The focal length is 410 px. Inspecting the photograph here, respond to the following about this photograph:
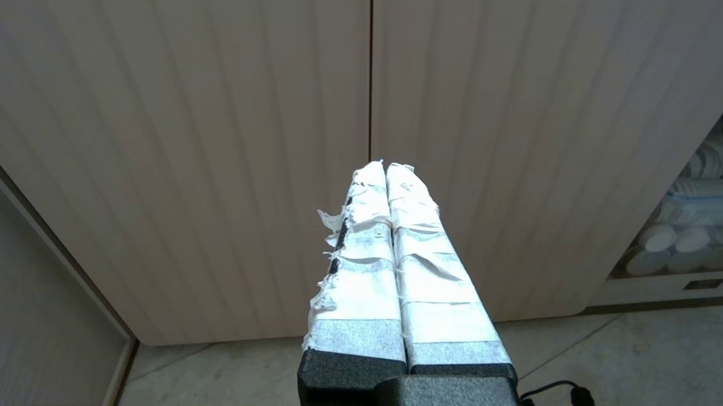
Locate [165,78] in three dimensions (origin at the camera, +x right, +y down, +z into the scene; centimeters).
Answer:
(-19.6, -12.4, 39.4)

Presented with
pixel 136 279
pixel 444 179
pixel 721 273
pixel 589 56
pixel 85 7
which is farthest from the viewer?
pixel 721 273

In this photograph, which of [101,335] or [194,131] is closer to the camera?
[194,131]

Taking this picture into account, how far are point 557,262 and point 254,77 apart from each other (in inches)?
21.98

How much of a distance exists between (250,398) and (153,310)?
0.788 feet

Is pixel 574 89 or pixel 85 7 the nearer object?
pixel 85 7

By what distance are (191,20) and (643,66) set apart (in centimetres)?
46.2

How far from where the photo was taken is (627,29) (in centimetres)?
40.4

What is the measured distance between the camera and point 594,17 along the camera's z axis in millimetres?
393

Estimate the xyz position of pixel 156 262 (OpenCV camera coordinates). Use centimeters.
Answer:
(-30.6, 9.0, 59.0)

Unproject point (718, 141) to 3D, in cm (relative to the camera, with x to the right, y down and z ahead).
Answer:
(69.8, -12.1, 80.0)

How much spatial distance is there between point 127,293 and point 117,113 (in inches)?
13.90

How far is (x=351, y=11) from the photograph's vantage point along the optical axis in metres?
0.367

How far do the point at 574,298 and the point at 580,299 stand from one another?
13 millimetres

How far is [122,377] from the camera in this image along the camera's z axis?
0.746 meters

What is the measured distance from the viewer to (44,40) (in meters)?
0.360

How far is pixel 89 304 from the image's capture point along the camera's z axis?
685 millimetres

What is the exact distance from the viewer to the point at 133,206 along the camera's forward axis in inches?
20.06

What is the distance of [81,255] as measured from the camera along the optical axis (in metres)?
0.570

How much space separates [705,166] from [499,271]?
455 millimetres

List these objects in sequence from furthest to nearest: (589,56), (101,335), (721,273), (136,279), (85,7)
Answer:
1. (721,273)
2. (101,335)
3. (136,279)
4. (589,56)
5. (85,7)

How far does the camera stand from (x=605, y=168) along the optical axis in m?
0.535

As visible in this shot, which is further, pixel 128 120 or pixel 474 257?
pixel 474 257
